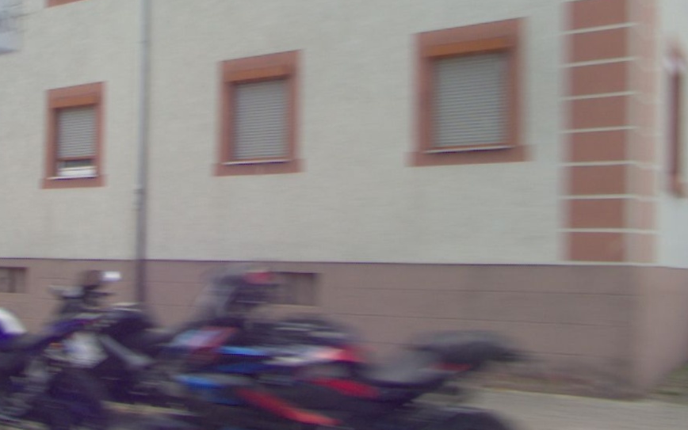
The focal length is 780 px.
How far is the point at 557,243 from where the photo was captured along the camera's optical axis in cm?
852

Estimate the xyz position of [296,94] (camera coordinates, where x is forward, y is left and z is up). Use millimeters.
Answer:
(9698, 625, 1427)

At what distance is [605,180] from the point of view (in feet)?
27.4

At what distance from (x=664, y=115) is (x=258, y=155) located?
4547 mm

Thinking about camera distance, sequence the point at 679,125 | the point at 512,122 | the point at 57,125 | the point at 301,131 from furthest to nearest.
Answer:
the point at 57,125, the point at 679,125, the point at 301,131, the point at 512,122

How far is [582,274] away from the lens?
839 cm

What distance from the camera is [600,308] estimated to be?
8311 mm

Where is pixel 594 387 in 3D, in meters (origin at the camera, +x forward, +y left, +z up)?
(8.28, -2.41, -1.65)

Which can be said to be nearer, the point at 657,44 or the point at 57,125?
the point at 657,44

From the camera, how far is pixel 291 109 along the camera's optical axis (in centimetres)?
971

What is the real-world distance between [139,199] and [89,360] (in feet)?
18.4

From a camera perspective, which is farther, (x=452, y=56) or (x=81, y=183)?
(x=81, y=183)

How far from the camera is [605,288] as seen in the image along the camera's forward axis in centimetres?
831

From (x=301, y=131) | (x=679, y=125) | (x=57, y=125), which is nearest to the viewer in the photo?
(x=301, y=131)

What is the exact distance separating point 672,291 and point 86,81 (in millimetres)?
8004

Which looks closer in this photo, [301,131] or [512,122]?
[512,122]

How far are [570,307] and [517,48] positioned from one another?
104 inches

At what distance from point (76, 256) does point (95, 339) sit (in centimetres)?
605

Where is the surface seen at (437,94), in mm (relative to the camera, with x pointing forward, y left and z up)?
(9116, -985, 1288)

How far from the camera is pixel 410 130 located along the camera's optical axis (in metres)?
9.16

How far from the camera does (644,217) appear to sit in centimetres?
827

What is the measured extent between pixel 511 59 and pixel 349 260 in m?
2.72

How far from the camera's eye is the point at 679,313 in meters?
10.2
